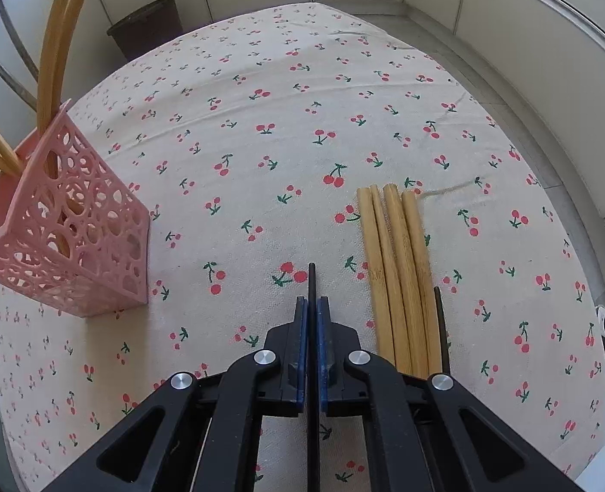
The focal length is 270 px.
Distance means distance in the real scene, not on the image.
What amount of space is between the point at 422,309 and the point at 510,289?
6.0 cm

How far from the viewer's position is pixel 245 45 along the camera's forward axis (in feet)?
0.764

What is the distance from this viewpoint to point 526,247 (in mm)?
124

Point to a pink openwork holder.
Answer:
(77, 235)

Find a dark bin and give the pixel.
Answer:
(146, 24)

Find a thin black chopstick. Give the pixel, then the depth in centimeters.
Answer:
(312, 276), 13.1 centimeters

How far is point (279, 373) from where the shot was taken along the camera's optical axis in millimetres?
75

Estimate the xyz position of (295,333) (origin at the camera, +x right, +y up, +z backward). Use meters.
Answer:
(-0.003, -0.031, -0.091)

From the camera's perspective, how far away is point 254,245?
144mm

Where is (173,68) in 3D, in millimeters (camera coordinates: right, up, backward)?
(-157, 209, -236)

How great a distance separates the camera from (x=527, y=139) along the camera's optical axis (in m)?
0.475

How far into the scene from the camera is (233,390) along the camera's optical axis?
0.063m

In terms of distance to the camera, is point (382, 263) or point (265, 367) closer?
point (265, 367)

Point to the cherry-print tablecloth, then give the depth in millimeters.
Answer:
[270,132], 177 millimeters

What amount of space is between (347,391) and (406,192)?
4.57 inches

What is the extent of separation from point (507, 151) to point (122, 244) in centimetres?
27.3

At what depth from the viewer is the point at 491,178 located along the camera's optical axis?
145 mm

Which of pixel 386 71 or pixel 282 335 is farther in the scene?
pixel 386 71

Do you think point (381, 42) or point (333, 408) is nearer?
point (333, 408)

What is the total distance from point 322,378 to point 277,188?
0.375 ft

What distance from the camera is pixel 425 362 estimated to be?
0.356 ft
